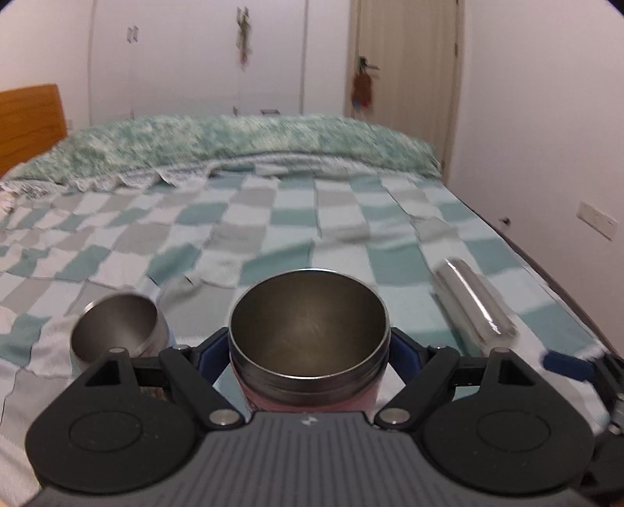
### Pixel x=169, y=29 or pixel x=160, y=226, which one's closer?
pixel x=160, y=226

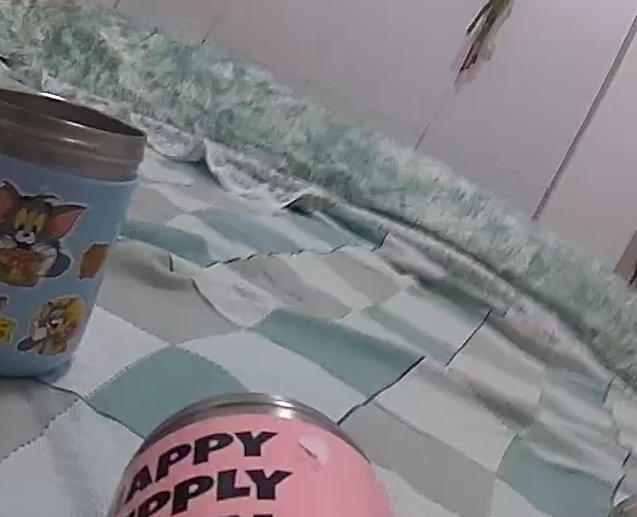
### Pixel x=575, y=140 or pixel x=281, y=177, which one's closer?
pixel x=281, y=177

